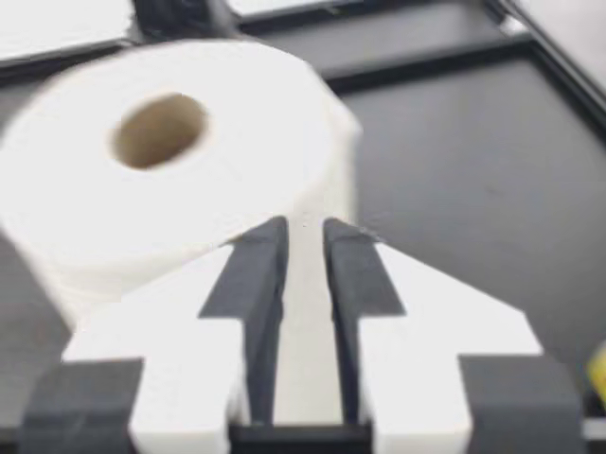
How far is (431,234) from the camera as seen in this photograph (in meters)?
0.557

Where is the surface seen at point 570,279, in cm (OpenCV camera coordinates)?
(23.3, 3.8, 52.0)

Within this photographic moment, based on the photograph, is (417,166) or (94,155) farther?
(417,166)

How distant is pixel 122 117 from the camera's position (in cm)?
24.6

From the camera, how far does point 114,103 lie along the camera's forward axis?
0.251 m

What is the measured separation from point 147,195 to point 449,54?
61.6 cm

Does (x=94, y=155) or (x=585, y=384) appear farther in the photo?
(x=585, y=384)

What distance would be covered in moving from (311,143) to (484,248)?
355 mm

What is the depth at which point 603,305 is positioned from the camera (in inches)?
19.66

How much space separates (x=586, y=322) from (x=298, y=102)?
0.359m

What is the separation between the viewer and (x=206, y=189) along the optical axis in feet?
0.700

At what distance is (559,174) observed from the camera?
604 millimetres

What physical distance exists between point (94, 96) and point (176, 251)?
0.098m

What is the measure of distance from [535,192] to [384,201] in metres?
0.147

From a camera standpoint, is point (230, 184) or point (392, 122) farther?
point (392, 122)

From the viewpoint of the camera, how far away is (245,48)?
27.6cm

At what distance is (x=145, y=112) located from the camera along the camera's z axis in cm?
25.1

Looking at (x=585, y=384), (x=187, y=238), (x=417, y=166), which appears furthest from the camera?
(x=417, y=166)

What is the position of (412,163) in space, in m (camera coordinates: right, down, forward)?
(0.117, -0.076, 0.628)

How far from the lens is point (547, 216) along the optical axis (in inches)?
22.25

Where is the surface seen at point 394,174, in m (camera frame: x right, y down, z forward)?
(0.096, -0.063, 0.618)

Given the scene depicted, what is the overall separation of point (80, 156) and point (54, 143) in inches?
0.58

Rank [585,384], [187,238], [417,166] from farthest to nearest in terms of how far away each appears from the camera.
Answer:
[417,166] > [585,384] > [187,238]
